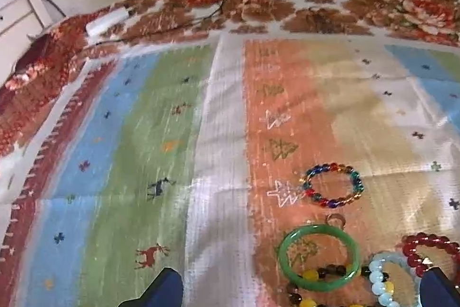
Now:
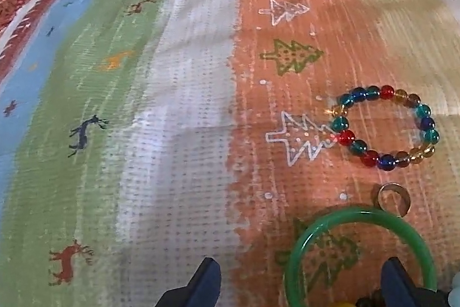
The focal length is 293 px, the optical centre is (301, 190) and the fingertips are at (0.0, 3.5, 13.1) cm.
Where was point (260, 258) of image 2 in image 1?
[266, 249]
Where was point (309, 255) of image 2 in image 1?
[291, 249]
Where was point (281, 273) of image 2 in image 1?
[276, 256]
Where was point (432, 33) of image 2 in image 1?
[367, 125]
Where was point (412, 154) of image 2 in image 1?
[347, 198]
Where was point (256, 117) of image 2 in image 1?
[261, 183]
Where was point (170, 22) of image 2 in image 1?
[203, 123]
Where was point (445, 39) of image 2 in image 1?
[376, 128]
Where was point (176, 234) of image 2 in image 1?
[222, 238]
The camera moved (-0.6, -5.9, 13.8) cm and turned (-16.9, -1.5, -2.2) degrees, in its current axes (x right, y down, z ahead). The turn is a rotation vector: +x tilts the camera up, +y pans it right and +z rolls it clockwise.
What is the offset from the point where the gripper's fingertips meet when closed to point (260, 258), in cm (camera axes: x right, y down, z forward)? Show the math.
Match in image 1: (266, 249)
Lens distortion: small
Without the rotation = (266, 249) rotated by (16.9, 1.5, 2.2) degrees = (274, 160)
Parallax in y = 160 - 258 = -98 px
Pixels from centre = 160 - 190 = -30 px
Depth = (focal length × move down - pixels from centre × move ahead) / parallax = (293 × (-5.9) - (-30) × 13.8) / (-98) = (-1728.7 - (-414)) / (-98) = -1314.7 / (-98) = 13.4 cm
Right of the camera = (x - centre x) × depth / focal length = (260 - 301) × 13.4 / 293 = -1.9 cm
Down from the camera = (y - centre y) × depth / focal length = (258 - 190) × 13.4 / 293 = 3.1 cm
Offset = (right, down, depth) - fingertips = (-1.9, 3.1, 13.4) - (0.0, 3.5, 13.1) = (-1.9, -0.4, 0.3) cm
Between the fingers? maybe
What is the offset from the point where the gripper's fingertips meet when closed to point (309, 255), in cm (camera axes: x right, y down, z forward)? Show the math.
Match in image 1: (291, 249)
Lens distortion: small
Without the rotation = (291, 249) rotated by (16.9, 1.5, 2.2) degrees = (298, 161)
Parallax in y = 161 - 255 = -94 px
Pixels from centre = 161 - 190 = -29 px
Depth = (focal length × move down - pixels from centre × move ahead) / parallax = (293 × (-5.9) - (-29) × 13.8) / (-94) = (-1728.7 - (-400.2)) / (-94) = -1328.5 / (-94) = 14.1 cm
Right of the camera = (x - centre x) × depth / focal length = (309 - 301) × 14.1 / 293 = 0.4 cm
Down from the camera = (y - centre y) × depth / focal length = (255 - 190) × 14.1 / 293 = 3.1 cm
Offset = (right, down, depth) - fingertips = (0.4, 3.1, 14.1) - (0.0, 3.5, 13.1) = (0.4, -0.4, 1.0) cm
Between the fingers? maybe
